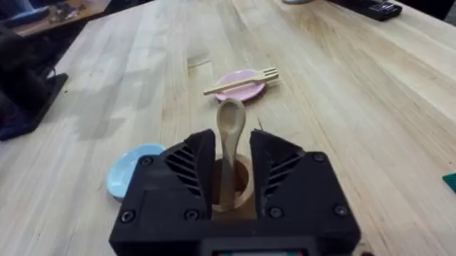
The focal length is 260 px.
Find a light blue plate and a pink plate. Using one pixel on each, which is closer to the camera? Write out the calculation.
Light blue plate: pixel (122, 169), depth ~ 32.2 cm
Pink plate: pixel (246, 92), depth ~ 38.0 cm
Compare the depths: 32.2 < 38.0
Answer: light blue plate
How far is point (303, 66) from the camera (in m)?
0.400
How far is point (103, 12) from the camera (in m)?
1.238
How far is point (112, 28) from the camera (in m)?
0.808
